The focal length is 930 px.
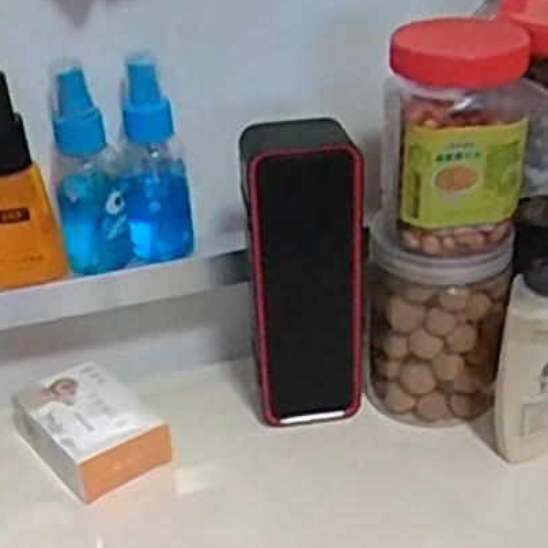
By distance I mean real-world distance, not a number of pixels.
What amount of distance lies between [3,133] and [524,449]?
0.339 m

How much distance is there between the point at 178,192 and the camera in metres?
0.554

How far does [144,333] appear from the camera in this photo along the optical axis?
0.629 m

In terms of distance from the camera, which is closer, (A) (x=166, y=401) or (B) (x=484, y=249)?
(B) (x=484, y=249)

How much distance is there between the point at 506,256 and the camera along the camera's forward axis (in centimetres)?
51.7

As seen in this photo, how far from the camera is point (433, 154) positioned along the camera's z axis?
47.7 centimetres

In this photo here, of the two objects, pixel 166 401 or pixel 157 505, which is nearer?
pixel 157 505

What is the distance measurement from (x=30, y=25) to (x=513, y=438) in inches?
13.71

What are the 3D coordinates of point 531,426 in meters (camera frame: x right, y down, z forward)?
(0.147, 0.087, 0.520)

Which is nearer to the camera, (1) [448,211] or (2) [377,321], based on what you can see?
(1) [448,211]

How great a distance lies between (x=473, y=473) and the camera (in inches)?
20.70

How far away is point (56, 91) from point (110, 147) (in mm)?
46

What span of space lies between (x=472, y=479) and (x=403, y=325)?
0.320ft

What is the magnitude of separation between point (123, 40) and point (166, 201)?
0.299 ft

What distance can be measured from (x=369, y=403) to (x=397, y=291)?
0.088 meters

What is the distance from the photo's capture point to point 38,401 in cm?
55.2

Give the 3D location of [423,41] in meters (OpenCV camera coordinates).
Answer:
(0.082, -0.126, 0.524)

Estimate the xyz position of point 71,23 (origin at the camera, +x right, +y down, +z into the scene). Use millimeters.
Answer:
(-108, -132, 517)

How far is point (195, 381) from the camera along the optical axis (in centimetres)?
60.6

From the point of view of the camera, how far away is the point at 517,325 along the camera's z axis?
0.490 metres

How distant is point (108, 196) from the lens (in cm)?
54.1
